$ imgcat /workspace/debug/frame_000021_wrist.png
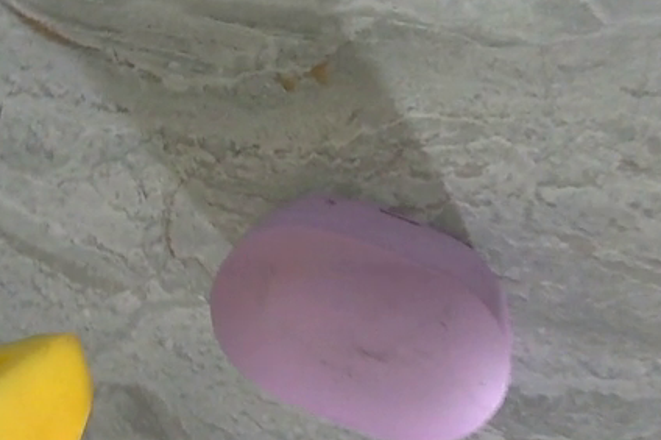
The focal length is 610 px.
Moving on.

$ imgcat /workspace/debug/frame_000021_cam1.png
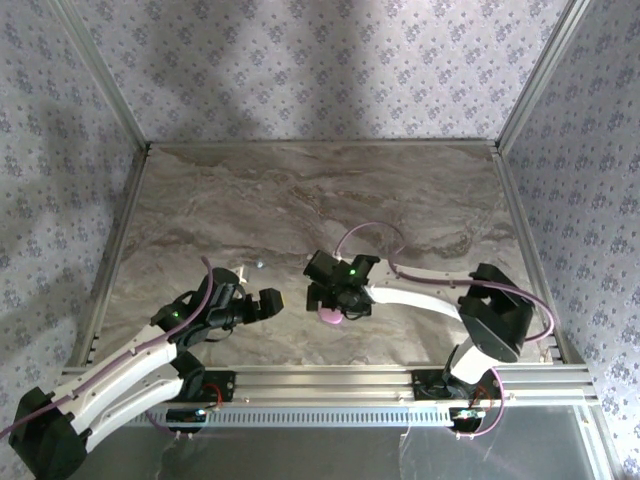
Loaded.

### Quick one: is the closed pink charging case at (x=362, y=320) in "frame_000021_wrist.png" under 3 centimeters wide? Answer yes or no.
No.

